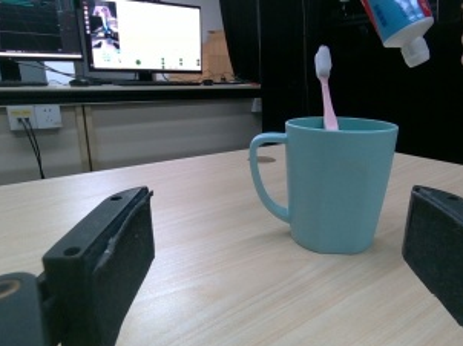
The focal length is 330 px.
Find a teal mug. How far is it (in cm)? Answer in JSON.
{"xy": [339, 159], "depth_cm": 23.6}
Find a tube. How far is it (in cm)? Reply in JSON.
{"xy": [399, 17], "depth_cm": 24.0}
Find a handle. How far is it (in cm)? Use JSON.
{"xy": [264, 138], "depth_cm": 27.2}
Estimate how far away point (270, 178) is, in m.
0.47
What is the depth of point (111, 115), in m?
1.41
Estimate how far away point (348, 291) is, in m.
0.22
